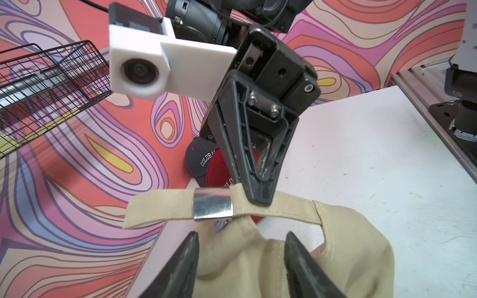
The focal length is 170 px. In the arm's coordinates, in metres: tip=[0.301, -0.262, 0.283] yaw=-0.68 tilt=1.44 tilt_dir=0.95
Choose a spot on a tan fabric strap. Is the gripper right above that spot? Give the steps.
Tan fabric strap: pixel (159, 206)
Spot straight below the gripper: (239, 240)
Gap right in the image ~ -0.029 m
Gap up in the image ~ 0.006 m
Image right, in the arm's axes = (cos(yaw), sin(yaw)) = (cos(-0.68), sin(-0.68)) = (0.778, -0.629)
Image up, in the arm's axes = (-sin(yaw), cos(yaw)) = (0.629, 0.778)
Move = gap right * image right + gap up * image up = -0.029 * (0.778, -0.629) + 0.006 * (0.629, 0.778) = (-0.019, 0.023) m
New position = tip + move = (0.301, -0.262) + (-0.019, 0.023) = (0.282, -0.239) m
Distance to move = sqrt((-0.019)**2 + 0.023**2) = 0.030 m
Lined up (within 0.02 m)? 0.030 >= 0.02, so no
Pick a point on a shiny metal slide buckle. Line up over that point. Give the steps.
Shiny metal slide buckle: pixel (213, 206)
Spot straight below the gripper: (239, 240)
Gap right in the image ~ -0.005 m
Gap up in the image ~ 0.008 m
Image right, in the arm's axes = (cos(yaw), sin(yaw)) = (cos(-0.68), sin(-0.68)) = (0.778, -0.629)
Image up, in the arm's axes = (-sin(yaw), cos(yaw)) = (0.629, 0.778)
Move = gap right * image right + gap up * image up = -0.005 * (0.778, -0.629) + 0.008 * (0.629, 0.778) = (0.001, 0.009) m
New position = tip + move = (0.301, -0.262) + (0.001, 0.009) = (0.302, -0.253) m
Distance to move = sqrt(0.001**2 + 0.009**2) = 0.009 m
Lined up to begin with (within 0.02 m)? 0.009 < 0.02, so yes
